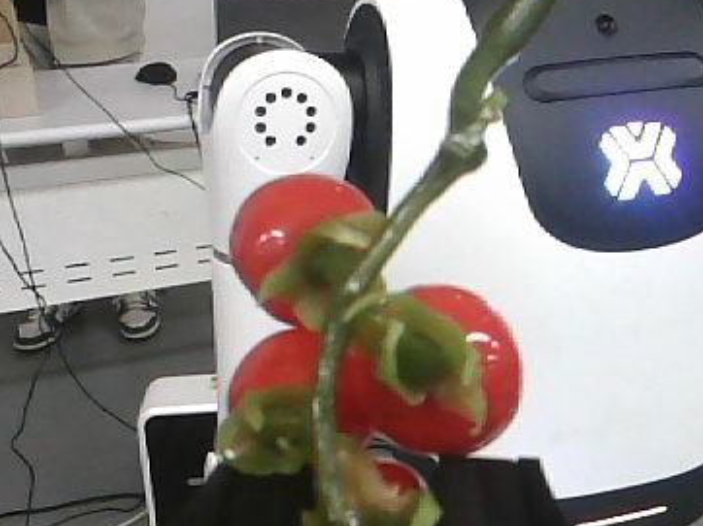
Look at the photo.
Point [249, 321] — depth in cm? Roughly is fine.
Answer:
Depth: 69cm.
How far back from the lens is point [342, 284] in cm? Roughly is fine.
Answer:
11cm, roughly.
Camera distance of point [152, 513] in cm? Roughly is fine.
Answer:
I'd say 193cm.
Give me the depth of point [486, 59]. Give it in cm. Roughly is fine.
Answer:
17cm.
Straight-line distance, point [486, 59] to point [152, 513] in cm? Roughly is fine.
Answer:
About 189cm.
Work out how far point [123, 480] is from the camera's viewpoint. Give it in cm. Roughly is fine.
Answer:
Maybe 215cm.
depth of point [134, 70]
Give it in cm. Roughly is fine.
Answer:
It's about 232cm away.
